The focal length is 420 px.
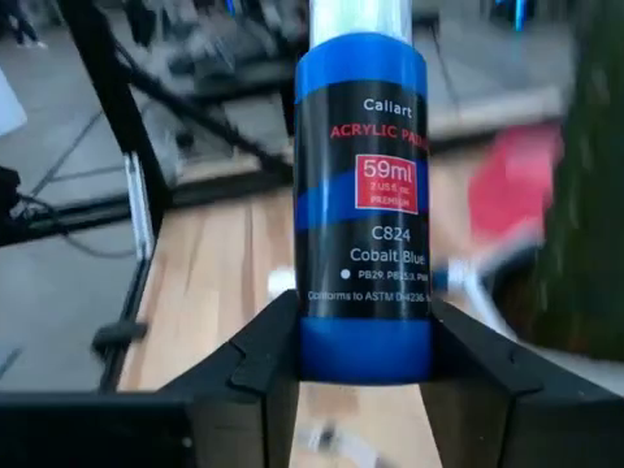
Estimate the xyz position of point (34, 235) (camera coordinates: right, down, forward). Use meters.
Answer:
(-0.455, 0.003, 0.694)

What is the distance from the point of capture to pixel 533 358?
2.69 inches

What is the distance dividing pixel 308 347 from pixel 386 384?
17 millimetres

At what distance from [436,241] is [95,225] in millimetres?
543

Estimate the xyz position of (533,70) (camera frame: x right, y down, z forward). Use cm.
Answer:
(178.7, -131.5, 336.1)

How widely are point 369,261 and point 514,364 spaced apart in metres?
0.032

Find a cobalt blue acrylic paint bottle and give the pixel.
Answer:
[365,195]

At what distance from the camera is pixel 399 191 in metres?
0.090

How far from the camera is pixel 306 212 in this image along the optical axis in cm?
9.5

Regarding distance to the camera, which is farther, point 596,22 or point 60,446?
point 596,22

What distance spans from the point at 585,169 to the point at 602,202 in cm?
1.7

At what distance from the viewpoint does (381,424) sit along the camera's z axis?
13.91 inches

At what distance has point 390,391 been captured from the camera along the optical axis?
1.230 feet

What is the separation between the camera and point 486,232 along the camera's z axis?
1.719ft

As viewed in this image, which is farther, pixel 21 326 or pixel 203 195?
pixel 21 326

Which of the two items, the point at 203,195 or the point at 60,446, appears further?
the point at 203,195

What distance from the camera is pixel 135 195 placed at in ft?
2.057

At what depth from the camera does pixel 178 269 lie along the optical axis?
0.570 metres
